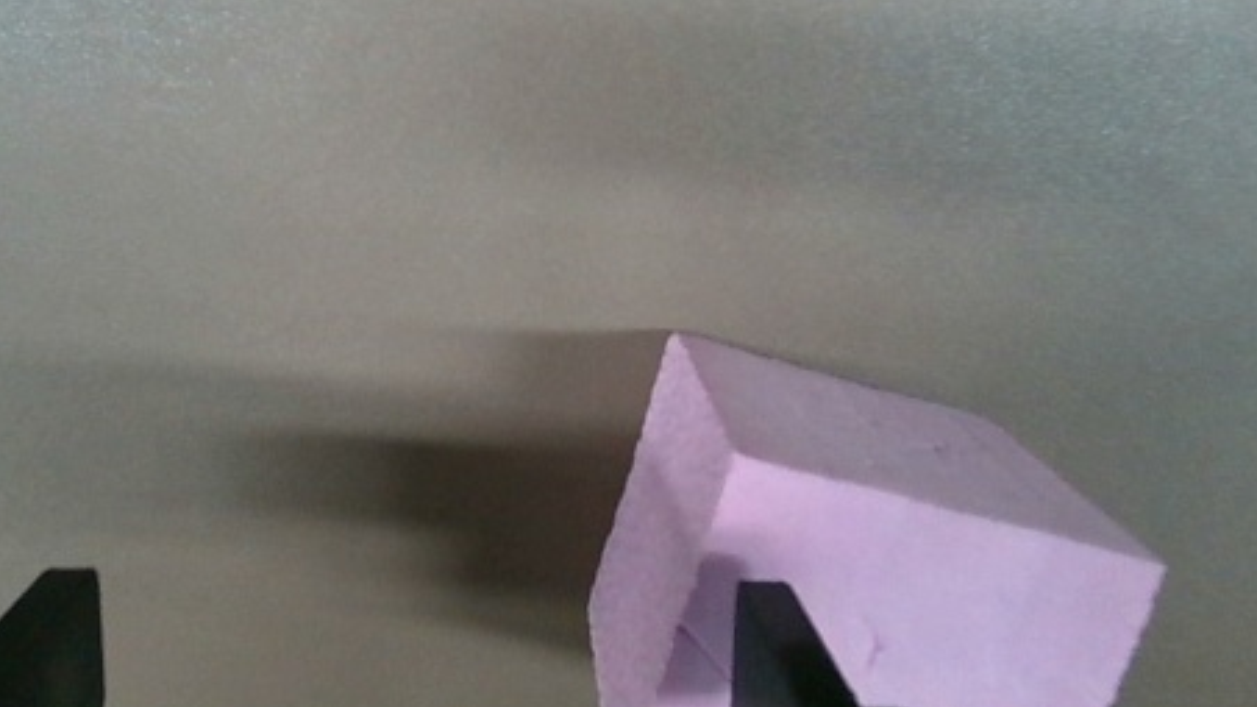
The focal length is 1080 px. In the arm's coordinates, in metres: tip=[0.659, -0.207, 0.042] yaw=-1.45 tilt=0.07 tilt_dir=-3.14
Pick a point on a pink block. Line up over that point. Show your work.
Pink block: at (974, 597)
Where the gripper would land: (436, 506)
Gap right in the image ≈ 0.079 m
Gap up in the image ≈ 0.012 m (measured parallel to the ground, though from here the point appears below the landing spot)
Image right, in the arm's axes = (cos(yaw), sin(yaw)) = (cos(-1.45), sin(-1.45)) = (0.121, -0.993)
Image up, in the arm's axes = (-sin(yaw), cos(yaw)) = (0.993, 0.121)
Move = gap right * image right + gap up * image up = 0.079 * (0.121, -0.993) + 0.012 * (0.993, 0.121) = (0.021, -0.077) m
New position = tip + move = (0.659, -0.207) + (0.021, -0.077) = (0.680, -0.284) m
Length of the move = sqrt(0.021^2 + (-0.077)^2) = 0.080 m
Lined up already (within 0.02 m)? 0.080 >= 0.02, so no
